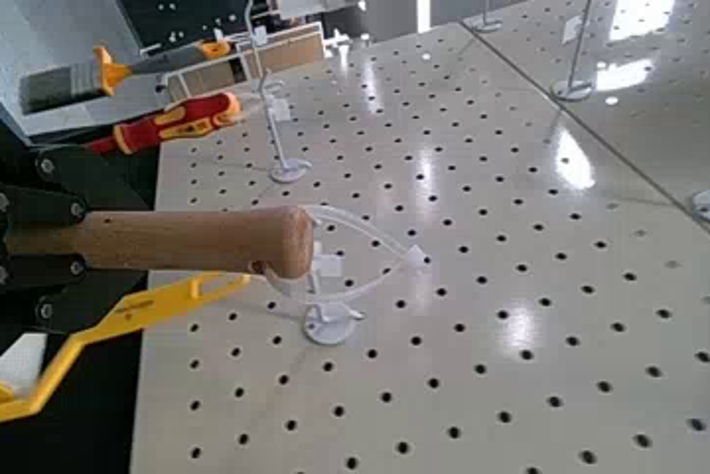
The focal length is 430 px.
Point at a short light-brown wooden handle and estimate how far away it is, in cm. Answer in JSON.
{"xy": [139, 241], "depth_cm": 11.1}
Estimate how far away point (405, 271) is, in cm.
30.6
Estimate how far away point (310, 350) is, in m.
0.278
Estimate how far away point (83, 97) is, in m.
0.464
